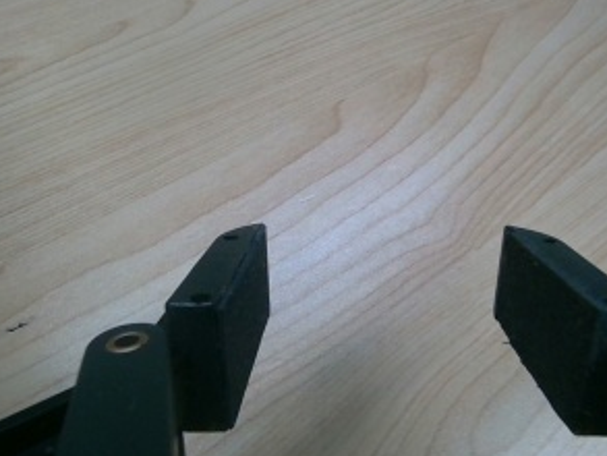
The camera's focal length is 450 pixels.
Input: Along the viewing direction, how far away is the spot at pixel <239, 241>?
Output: 9.5 cm
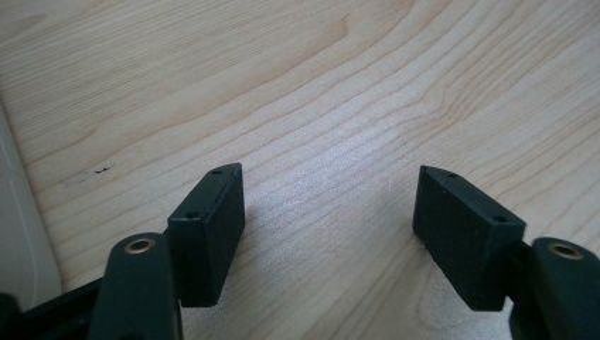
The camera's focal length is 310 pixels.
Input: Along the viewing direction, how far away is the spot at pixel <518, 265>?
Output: 6.1 cm
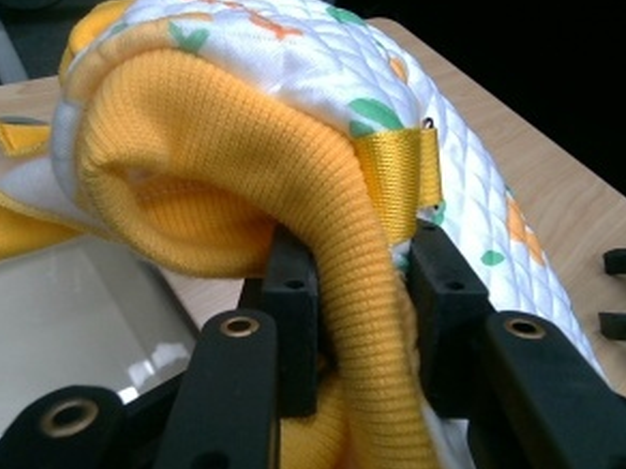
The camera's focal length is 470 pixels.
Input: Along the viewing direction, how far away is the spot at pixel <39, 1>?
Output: 155.5 cm
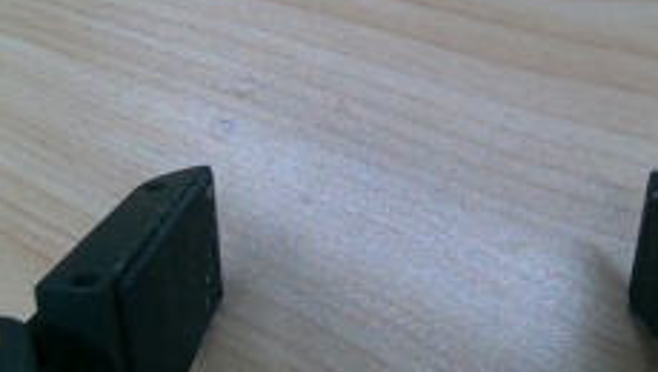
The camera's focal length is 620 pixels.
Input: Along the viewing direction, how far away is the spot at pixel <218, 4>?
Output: 13.4 cm
